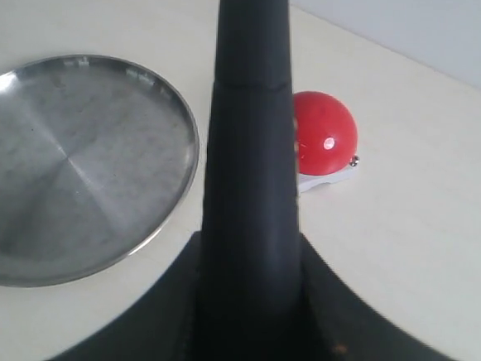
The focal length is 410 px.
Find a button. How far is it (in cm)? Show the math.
Location: (324, 133)
Opposite edges: (323, 93), (330, 174)
Size in pixels = sqrt((330 - 323)**2 + (174 - 93)**2) = 81 px
Real size ~ 7.7 cm
Distance = focal length * real size / size in pixels = 410 * 7.7 / 81 = 39.0 cm
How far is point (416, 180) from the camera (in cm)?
42.6
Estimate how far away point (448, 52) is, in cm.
49.1
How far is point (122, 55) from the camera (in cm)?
49.8
